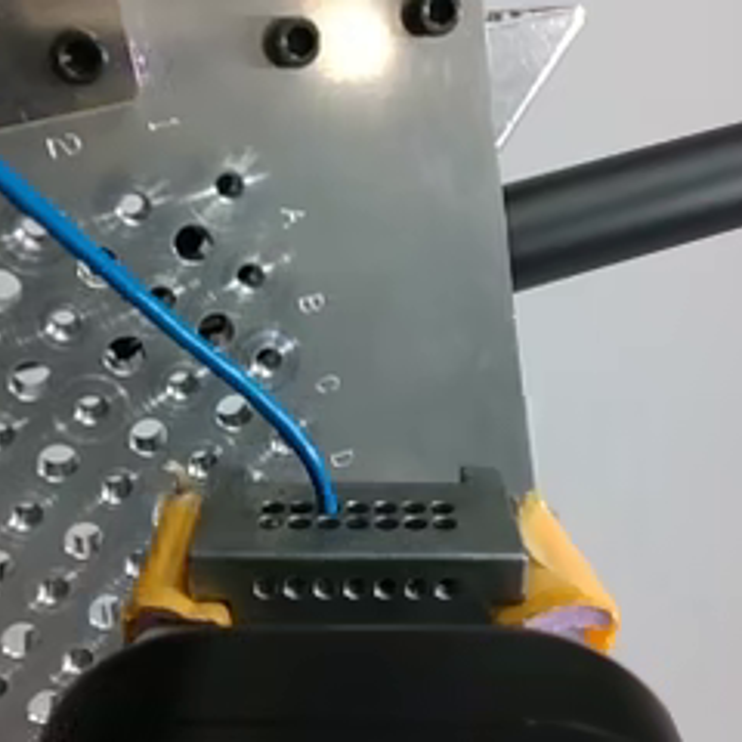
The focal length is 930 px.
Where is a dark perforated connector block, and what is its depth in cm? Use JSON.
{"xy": [412, 561], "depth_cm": 11.0}
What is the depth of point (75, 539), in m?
0.21
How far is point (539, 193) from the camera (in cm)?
25.3
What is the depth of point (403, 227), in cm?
21.0
